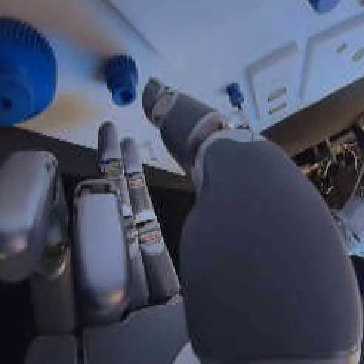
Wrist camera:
i need the depth for the small peg at x=235, y=95 It's about 178 millimetres away.
How far into the scene is point x=278, y=11, counting from the camera? 109 millimetres, roughly.
Looking at this photo, what's the depth of point x=31, y=126? It's roughly 131 millimetres from the lens.
